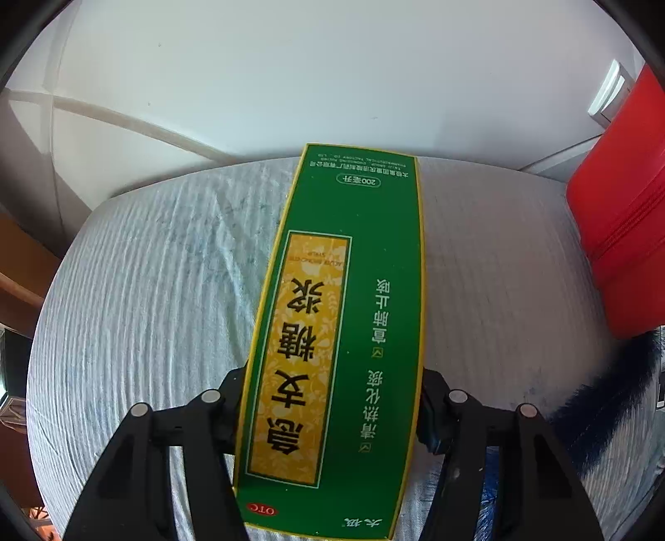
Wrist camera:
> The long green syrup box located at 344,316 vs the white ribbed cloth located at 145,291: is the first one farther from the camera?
no
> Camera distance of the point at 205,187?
The camera is 160 mm from the point at 205,187.
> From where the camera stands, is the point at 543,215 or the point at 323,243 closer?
The point at 323,243, by the look of it.
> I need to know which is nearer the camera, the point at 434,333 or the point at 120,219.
Closer: the point at 434,333
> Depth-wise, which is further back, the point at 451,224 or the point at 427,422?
The point at 451,224 is farther.
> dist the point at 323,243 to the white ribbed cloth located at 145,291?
121 mm
